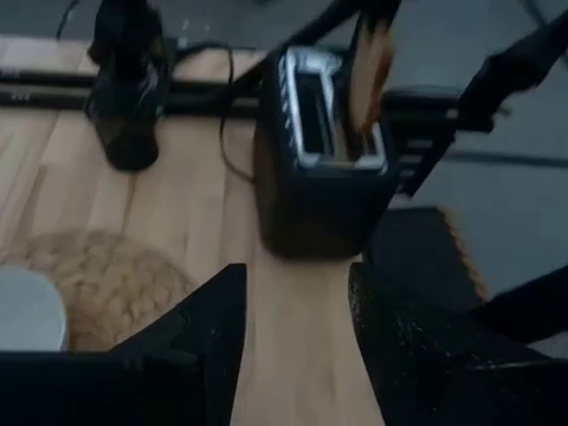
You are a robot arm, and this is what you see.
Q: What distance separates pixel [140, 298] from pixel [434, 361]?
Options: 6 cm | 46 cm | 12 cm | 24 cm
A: 46 cm
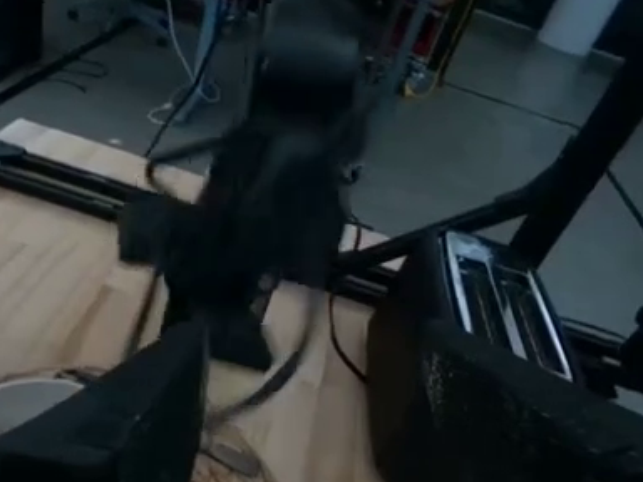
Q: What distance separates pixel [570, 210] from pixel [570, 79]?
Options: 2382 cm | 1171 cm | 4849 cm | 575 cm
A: 575 cm
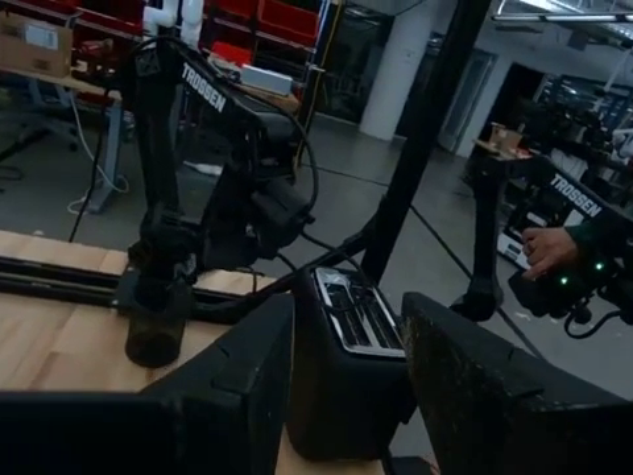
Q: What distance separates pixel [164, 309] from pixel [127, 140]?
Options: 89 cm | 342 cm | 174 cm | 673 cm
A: 342 cm
